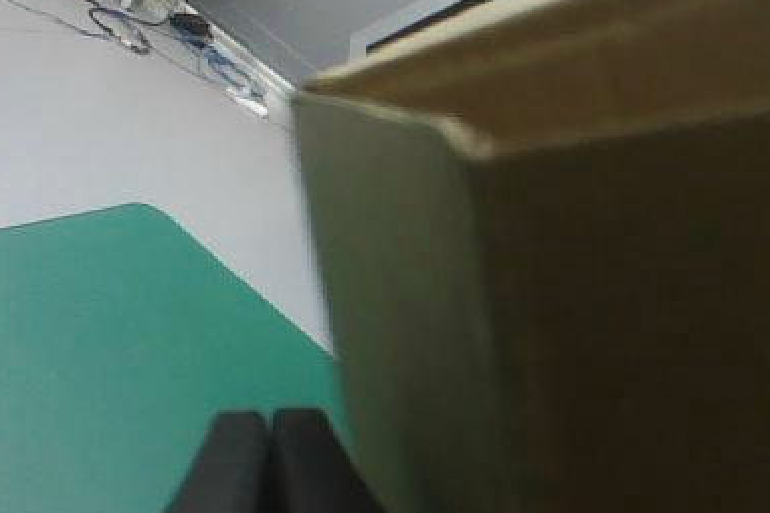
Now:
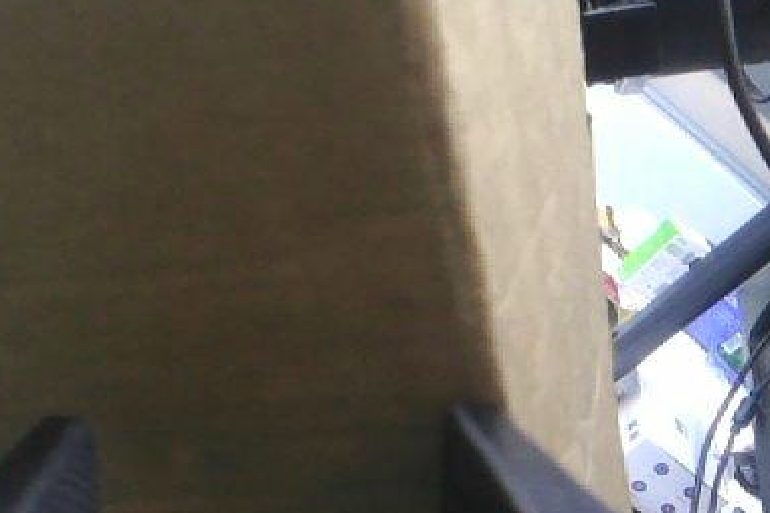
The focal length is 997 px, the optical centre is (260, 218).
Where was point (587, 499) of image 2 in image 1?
on the gripper
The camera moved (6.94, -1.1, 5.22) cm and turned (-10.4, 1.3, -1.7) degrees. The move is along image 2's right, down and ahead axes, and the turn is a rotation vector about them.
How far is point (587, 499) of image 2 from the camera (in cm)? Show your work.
Match in image 1: it moves with the camera, so can't triangulate
Depth by eye: about 9.2 cm
